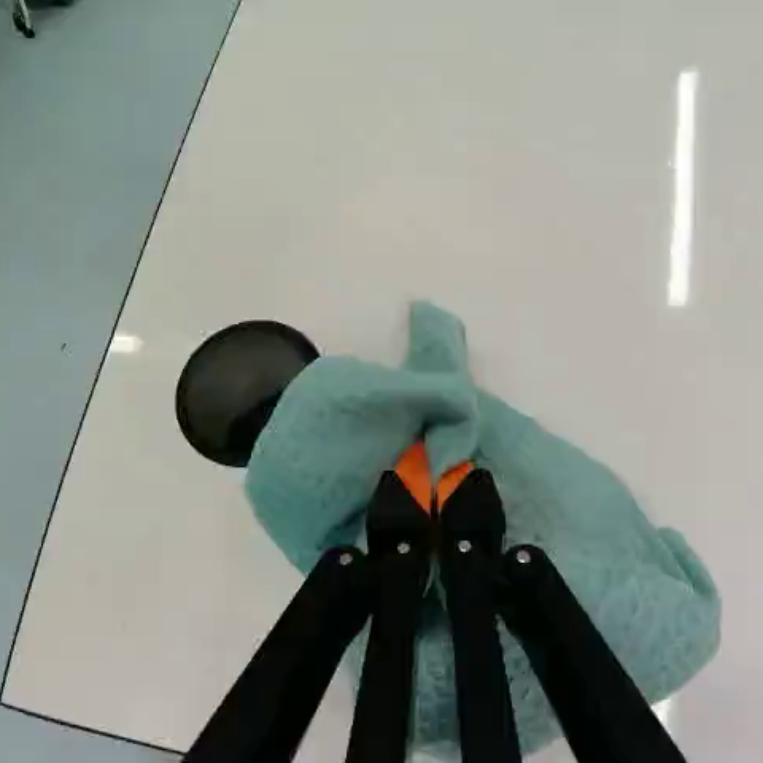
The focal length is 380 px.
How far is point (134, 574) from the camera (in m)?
0.201
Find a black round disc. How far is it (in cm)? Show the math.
Pixel: (234, 377)
Endpoints: (194, 447), (276, 322)
Apparent span = sqrt((276 - 194)**2 + (447 - 322)**2) = 149 px
True span ~ 8.6 cm
Depth = focal length * true span / apparent span = 380 * 8.6 / 149 = 21.9 cm
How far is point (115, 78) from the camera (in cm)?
127.4
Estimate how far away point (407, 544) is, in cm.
12.5
